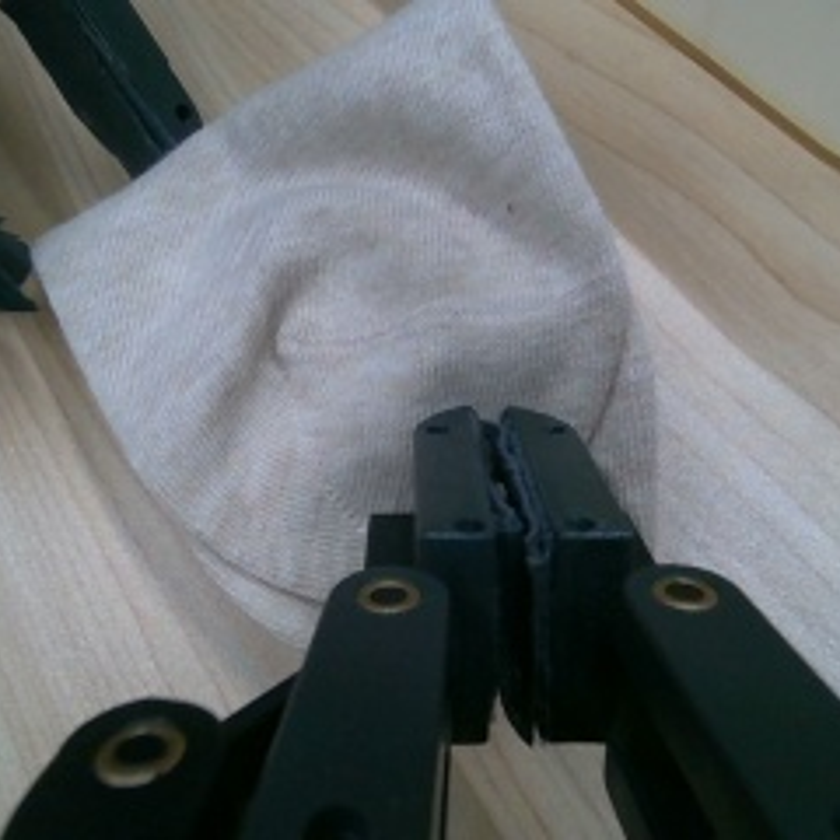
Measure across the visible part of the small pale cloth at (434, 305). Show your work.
Physical span ≈ 6.5 cm
Edges: (130, 457), (603, 221)
Span in the image = √((603 − 130)² + (457 − 221)²) = 529 px
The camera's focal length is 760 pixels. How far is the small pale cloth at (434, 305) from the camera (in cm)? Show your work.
Distance from the camera = focal length × physical span ÷ span in the image = 760 × 6.5 ÷ 529 = 9.3 cm
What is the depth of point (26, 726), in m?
0.110
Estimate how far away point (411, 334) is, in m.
0.093
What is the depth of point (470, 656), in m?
0.067
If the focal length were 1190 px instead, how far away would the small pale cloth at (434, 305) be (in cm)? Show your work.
Distance from the camera = focal length × physical span ÷ span in the image = 1190 × 6.5 ÷ 529 = 14.6 cm
